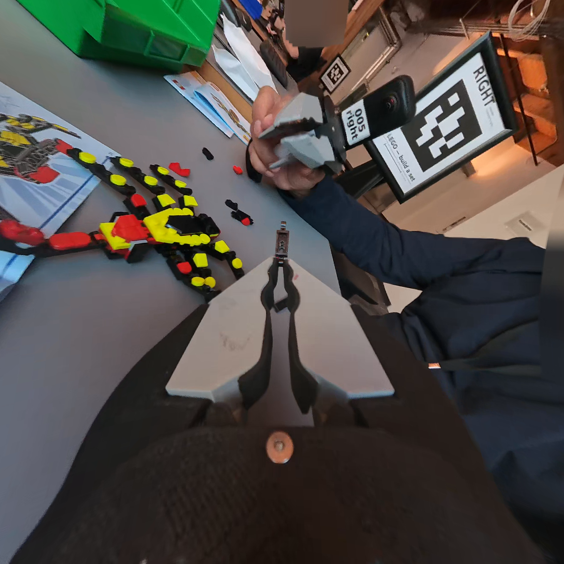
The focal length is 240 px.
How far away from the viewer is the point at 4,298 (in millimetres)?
101

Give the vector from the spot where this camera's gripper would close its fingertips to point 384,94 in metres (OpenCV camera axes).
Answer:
(0.111, -0.189, 0.104)

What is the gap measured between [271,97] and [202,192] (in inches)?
5.00

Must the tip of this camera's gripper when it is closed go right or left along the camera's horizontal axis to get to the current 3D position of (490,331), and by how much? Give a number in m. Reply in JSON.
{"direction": "right", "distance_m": 0.303}

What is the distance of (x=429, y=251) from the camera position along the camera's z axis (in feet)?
1.48

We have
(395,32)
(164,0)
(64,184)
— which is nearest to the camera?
(64,184)

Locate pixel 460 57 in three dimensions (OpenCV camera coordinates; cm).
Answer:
(41.1, -51.7, 54.6)

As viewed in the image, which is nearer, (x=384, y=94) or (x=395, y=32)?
(x=384, y=94)

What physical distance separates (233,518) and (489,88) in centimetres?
89.4

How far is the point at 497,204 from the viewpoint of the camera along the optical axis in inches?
104.47

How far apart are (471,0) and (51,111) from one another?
637.9 centimetres

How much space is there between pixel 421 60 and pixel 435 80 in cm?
579.6

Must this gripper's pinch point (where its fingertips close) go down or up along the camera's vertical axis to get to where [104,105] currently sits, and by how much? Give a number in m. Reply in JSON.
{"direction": "up", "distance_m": 0.139}

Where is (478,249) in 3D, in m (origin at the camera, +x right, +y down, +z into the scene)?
(0.358, -0.059, 0.430)

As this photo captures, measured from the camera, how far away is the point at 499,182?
13.795 ft

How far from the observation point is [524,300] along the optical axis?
0.34 m

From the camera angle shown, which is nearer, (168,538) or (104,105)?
(168,538)

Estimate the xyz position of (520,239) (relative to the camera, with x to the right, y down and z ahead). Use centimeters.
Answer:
(41.0, -7.2, 40.7)

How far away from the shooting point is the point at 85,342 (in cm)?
11.2

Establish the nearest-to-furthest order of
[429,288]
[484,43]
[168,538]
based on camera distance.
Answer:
[168,538], [429,288], [484,43]

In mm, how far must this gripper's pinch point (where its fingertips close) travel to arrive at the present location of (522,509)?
420

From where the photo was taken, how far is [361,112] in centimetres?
27.9

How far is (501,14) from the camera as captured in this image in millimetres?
3261

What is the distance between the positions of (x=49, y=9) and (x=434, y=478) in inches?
14.74

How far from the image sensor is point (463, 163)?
67.9 cm

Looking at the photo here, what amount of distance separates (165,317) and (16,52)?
0.22m

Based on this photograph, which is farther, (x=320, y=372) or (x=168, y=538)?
(x=320, y=372)
